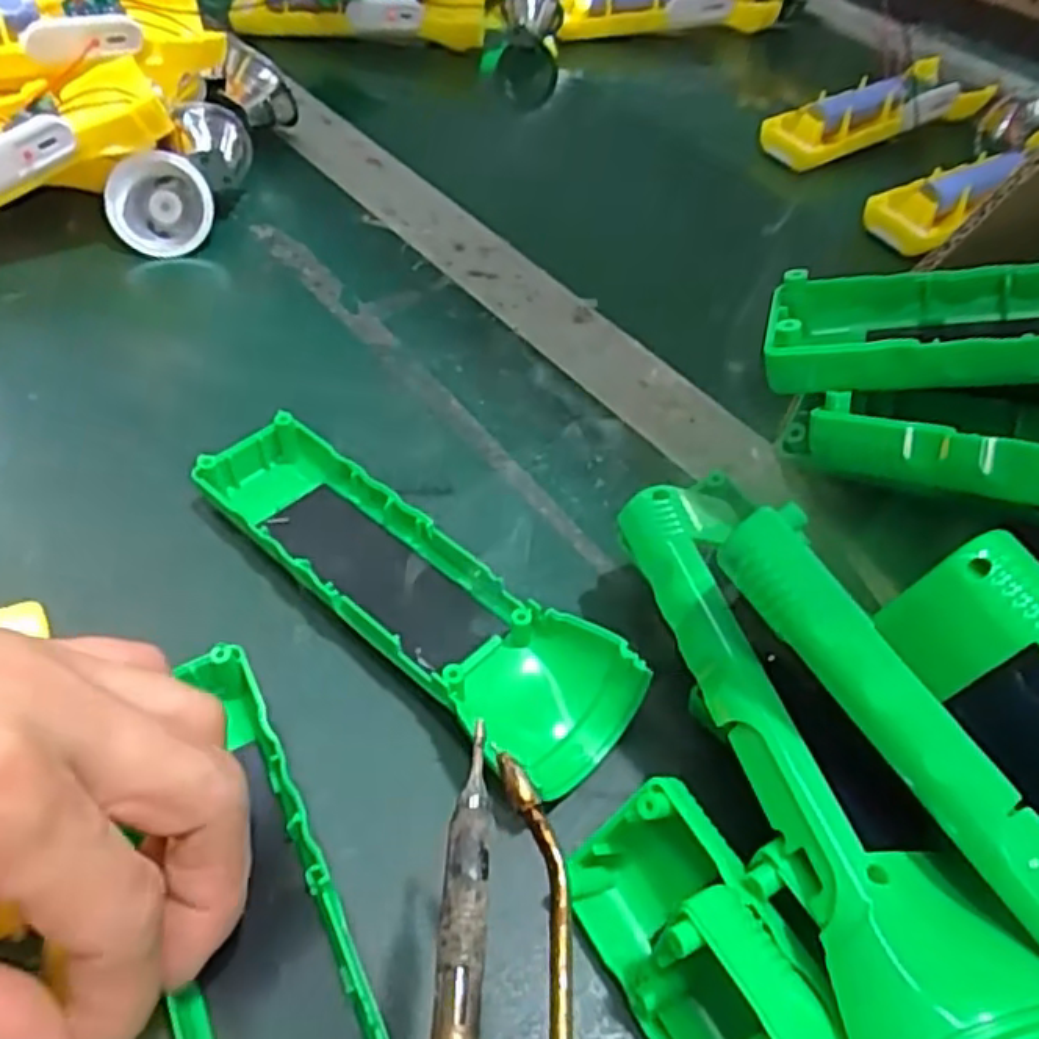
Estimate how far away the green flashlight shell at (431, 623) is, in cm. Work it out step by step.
Opposite edges: (256, 431), (612, 745)
True size ≈ 15.2 cm
Size in the image = √((612 - 256)² + (745 - 431)²) = 475 px
Focal length ≈ 880 px
Distance = focal length · true size / size in the image = 880 · 15.2 / 475 = 28.2 cm
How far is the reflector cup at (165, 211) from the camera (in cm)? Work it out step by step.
Opposite edges: (103, 204), (214, 204)
True size ≈ 5.3 cm
Size in the image = 214 - 103 = 111 px
Distance = focal length · true size / size in the image = 880 · 5.3 / 111 = 42.0 cm
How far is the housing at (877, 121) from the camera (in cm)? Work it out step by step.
Opposite edges: (773, 158), (996, 86)
True size ≈ 14.8 cm
Size in the image = √((996 - 773)² + (158 - 86)²) = 234 px
Distance = focal length · true size / size in the image = 880 · 14.8 / 234 = 55.7 cm
